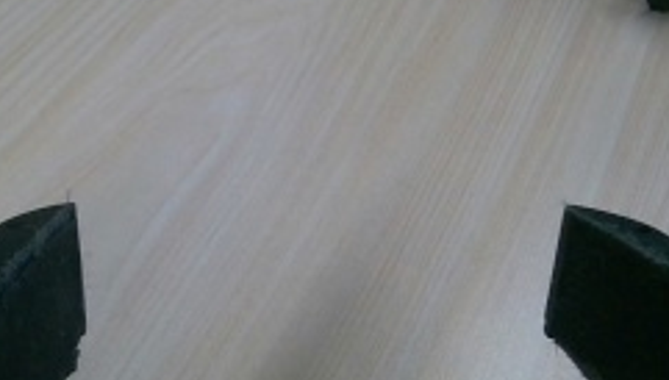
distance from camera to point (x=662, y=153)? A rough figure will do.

About 23 cm from the camera.

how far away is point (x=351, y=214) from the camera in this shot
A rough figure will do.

20 cm.

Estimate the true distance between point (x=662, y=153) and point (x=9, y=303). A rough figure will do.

About 23 cm apart.

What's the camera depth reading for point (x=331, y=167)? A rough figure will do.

I'd estimate 21 cm.

